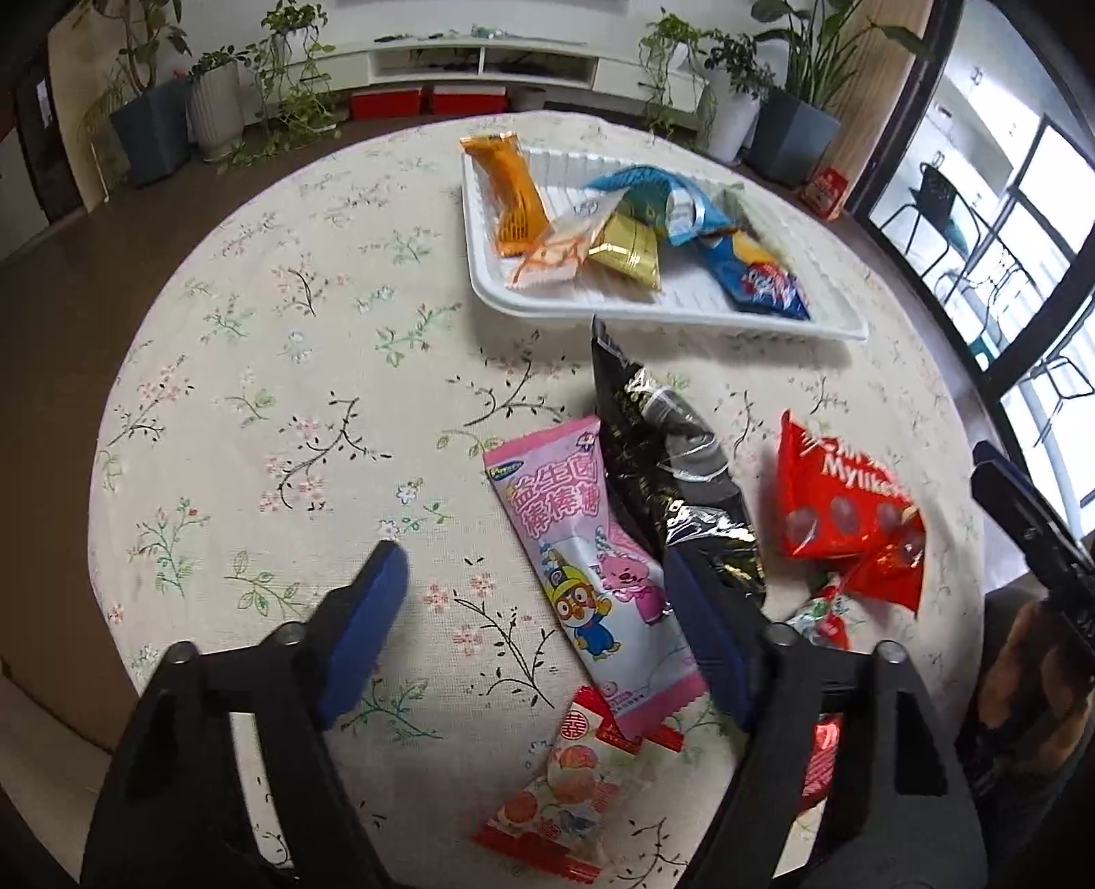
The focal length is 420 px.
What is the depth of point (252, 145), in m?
1.264
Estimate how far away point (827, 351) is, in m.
0.247
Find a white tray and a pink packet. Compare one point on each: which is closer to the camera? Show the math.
White tray: pixel (690, 297), depth ≈ 24.0 cm
Pink packet: pixel (602, 587), depth ≈ 12.9 cm
Comparison: 12.9 < 24.0
Closer: pink packet
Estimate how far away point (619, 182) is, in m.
0.244
